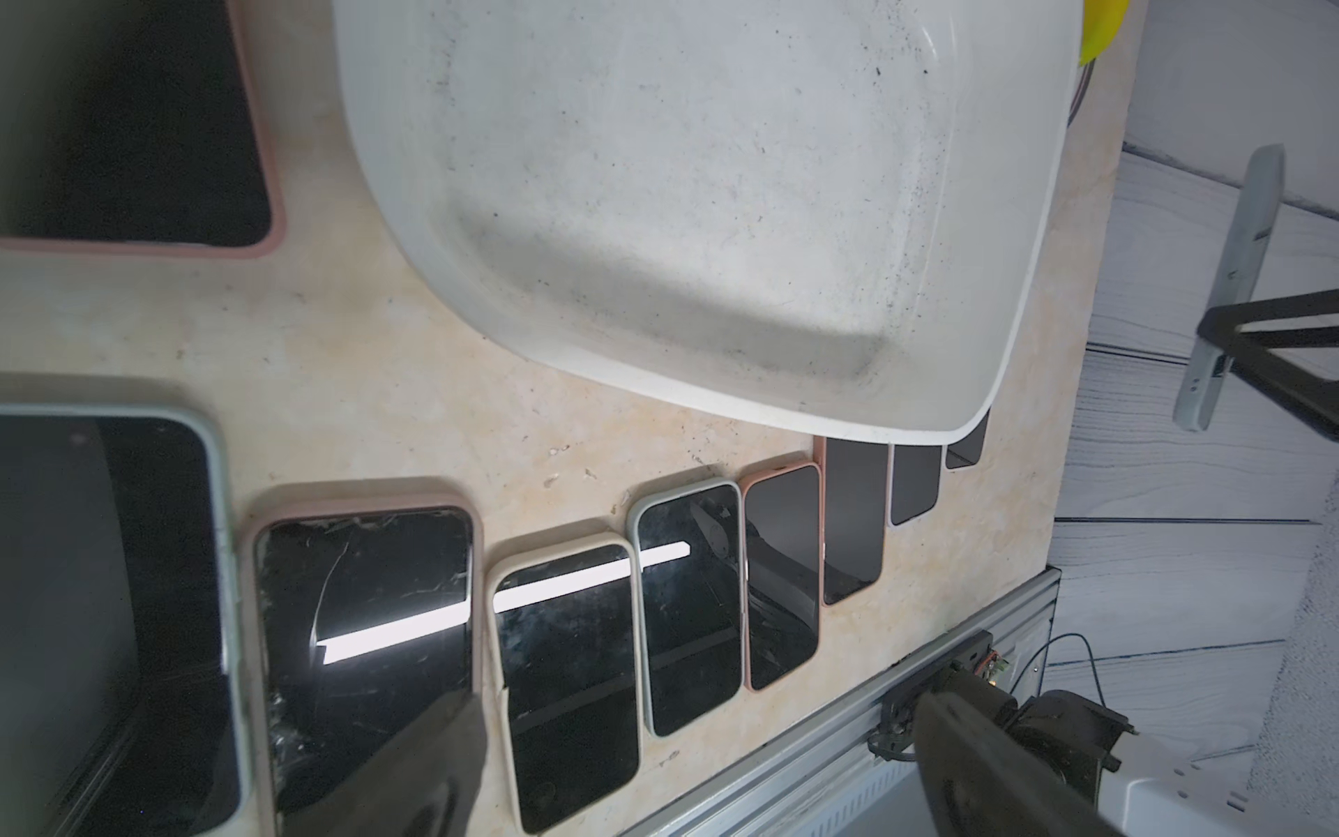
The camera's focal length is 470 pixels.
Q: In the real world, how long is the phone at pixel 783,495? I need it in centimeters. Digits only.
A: 14.8
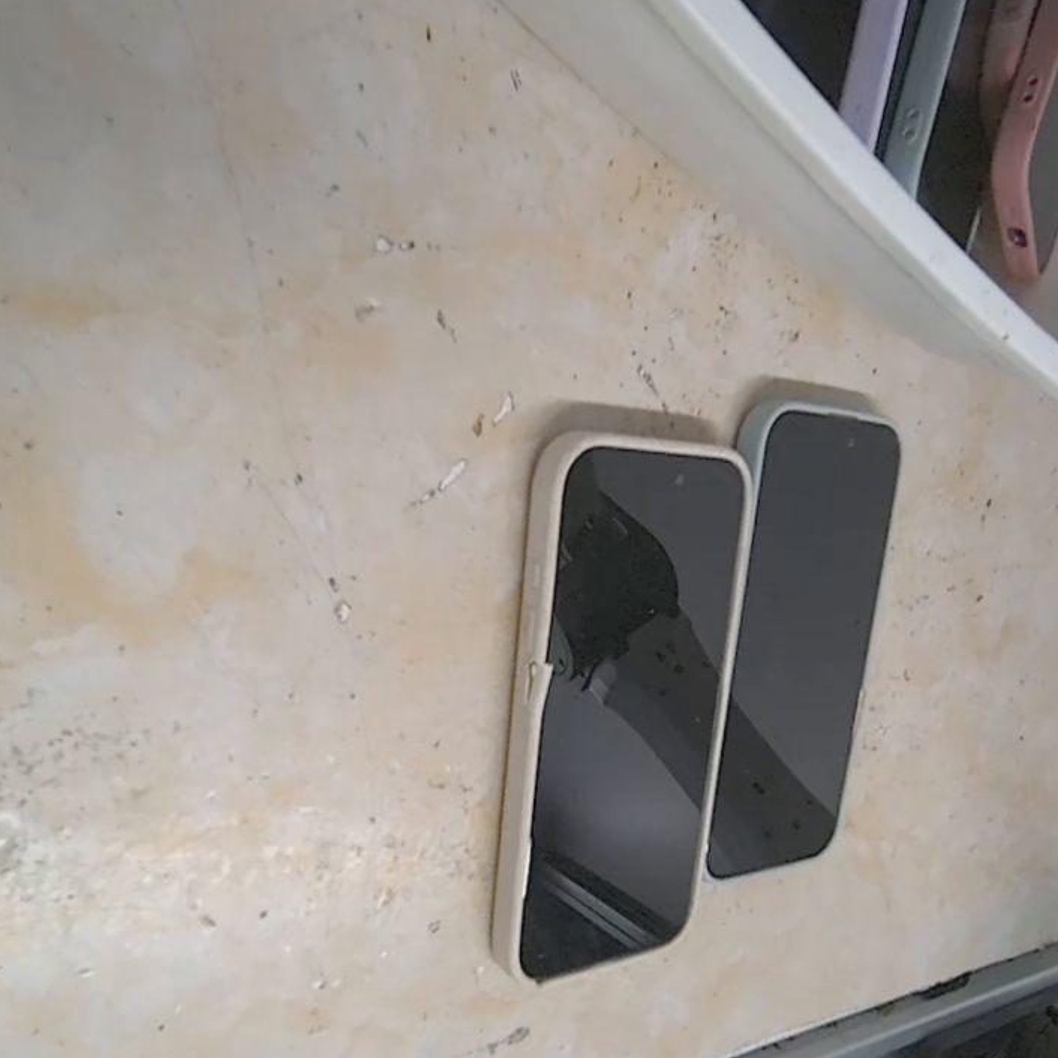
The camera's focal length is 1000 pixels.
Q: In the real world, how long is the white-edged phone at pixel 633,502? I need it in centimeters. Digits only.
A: 14.6
